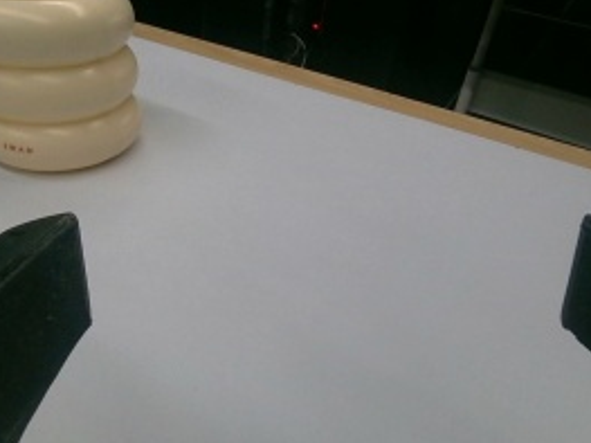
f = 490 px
Operator: need distance the cup seen at (39,68) to the point at (241,158)
In millimeters, please.
Robot: Just about 131 millimeters.
Operator: Please tell me the depth of the cup seen at (39,68) as seen from the camera. In millimeters, please.
Robot: The camera is 252 millimeters from the cup seen at (39,68).
Operator: Length of the straight line joining the point at (401,333) and the point at (558,172), in millimeters?
Robot: About 223 millimeters, straight-line.
